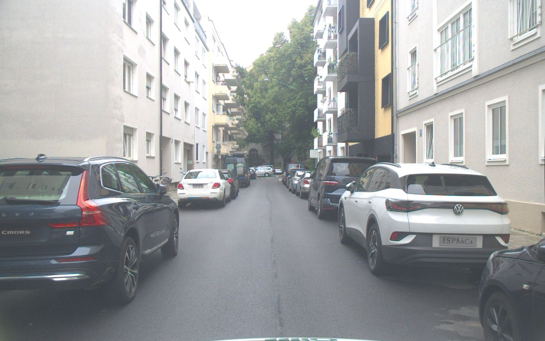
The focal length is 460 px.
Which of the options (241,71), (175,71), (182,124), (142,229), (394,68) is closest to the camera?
(142,229)

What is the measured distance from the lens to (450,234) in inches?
234

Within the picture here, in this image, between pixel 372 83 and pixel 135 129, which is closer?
pixel 135 129

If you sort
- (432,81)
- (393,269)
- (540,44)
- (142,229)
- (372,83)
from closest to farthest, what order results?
(142,229), (393,269), (540,44), (432,81), (372,83)

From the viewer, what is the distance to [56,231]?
14.7 feet

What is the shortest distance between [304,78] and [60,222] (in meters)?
54.3

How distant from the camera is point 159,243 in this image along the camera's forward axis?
6.50 metres

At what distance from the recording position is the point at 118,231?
15.3ft

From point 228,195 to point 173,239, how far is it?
11.4m

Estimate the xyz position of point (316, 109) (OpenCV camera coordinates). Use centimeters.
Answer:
(462, -652, 5380)

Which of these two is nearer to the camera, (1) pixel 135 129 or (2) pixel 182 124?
(1) pixel 135 129

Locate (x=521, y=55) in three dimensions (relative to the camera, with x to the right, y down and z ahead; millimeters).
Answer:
(5637, -2451, 10555)

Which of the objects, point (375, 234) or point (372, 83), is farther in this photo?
point (372, 83)

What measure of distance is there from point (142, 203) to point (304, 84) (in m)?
52.7

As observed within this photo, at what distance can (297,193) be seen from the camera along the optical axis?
2791cm

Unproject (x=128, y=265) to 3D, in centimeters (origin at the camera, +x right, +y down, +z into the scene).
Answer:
(-172, 108, 530)

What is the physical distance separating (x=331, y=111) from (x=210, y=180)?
69.9 feet

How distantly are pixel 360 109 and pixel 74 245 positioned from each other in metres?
21.1

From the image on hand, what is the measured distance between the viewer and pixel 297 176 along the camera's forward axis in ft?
99.2

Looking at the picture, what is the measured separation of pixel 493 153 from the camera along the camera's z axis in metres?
12.0

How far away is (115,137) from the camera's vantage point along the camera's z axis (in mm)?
18285

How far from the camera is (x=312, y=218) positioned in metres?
14.4

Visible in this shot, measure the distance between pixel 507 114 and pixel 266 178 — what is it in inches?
1950
